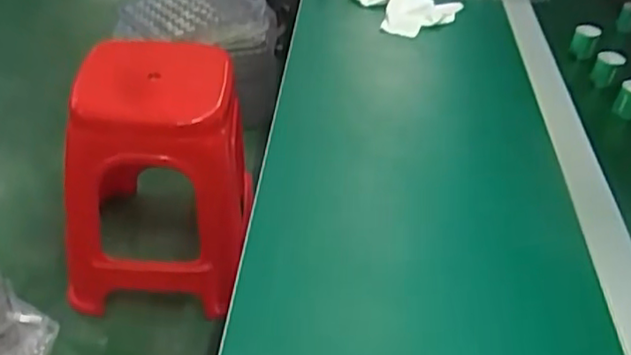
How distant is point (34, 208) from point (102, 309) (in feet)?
1.922

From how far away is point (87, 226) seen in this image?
1.235 m

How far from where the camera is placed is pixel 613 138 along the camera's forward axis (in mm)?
783

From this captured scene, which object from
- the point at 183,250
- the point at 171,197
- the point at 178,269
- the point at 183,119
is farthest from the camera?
the point at 171,197

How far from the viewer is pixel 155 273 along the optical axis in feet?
4.235

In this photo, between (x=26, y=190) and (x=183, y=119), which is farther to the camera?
(x=26, y=190)

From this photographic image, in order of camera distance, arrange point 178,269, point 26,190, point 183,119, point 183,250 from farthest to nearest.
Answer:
point 26,190 → point 183,250 → point 178,269 → point 183,119

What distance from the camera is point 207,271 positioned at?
1.317 meters

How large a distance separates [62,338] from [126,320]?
152 millimetres

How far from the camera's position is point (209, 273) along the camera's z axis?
1319 mm

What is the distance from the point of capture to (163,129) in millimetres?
1110

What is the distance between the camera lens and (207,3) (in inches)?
71.00

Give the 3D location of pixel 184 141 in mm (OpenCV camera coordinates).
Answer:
(-235, -64, 1139)

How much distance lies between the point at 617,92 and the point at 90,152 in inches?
33.10

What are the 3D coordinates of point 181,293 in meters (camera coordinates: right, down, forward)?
(-0.279, 0.241, 1.323)

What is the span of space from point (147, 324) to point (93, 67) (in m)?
0.523

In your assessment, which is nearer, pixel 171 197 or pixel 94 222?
pixel 94 222

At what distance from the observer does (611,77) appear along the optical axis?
0.792 meters

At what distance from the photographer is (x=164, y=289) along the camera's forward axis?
1.320 meters

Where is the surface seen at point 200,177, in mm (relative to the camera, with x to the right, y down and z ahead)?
(-218, 0, 1199)

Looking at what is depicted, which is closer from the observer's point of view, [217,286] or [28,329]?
[28,329]

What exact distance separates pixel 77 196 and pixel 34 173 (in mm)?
699

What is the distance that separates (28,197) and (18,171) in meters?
0.088
